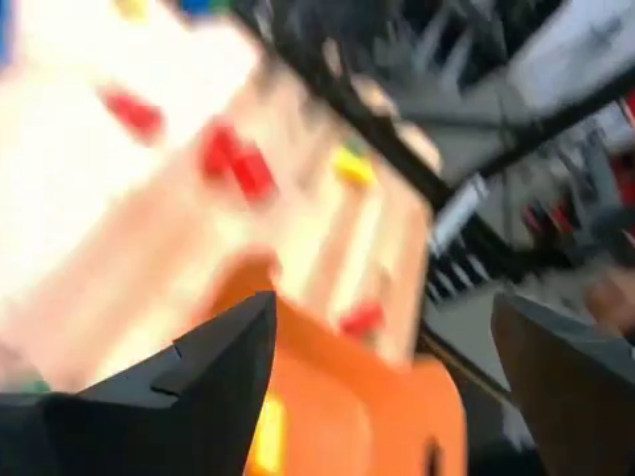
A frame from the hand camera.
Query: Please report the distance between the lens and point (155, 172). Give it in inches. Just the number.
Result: 18.1
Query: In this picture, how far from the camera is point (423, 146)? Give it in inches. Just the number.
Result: 34.2
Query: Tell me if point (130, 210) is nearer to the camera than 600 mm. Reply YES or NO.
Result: YES
